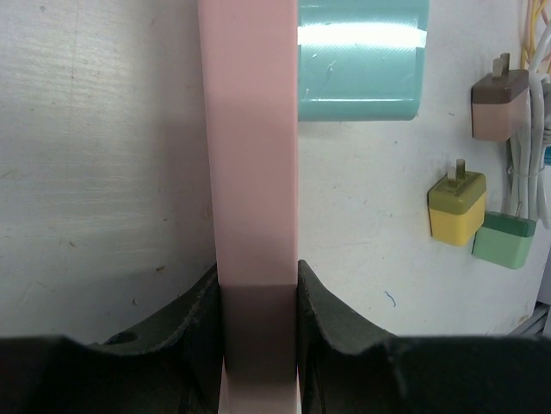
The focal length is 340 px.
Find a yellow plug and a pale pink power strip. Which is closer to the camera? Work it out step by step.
Yellow plug: at (458, 197), depth ~ 23.3 cm
Pale pink power strip: at (247, 34), depth ~ 8.8 cm
Comparison: 8.8 < 23.3
Answer: pale pink power strip
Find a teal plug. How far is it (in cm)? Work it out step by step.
Pixel: (504, 239)
Endpoints: (496, 263), (510, 215)
Size in pixels = sqrt((510 - 496)**2 + (263 - 215)**2) = 50 px
Actual size ~ 4.6 cm
Depth = focal length * actual size / size in pixels = 340 * 4.6 / 50 = 31.3 cm
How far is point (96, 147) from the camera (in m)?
0.110
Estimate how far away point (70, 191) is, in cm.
10.8
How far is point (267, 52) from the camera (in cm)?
8.9
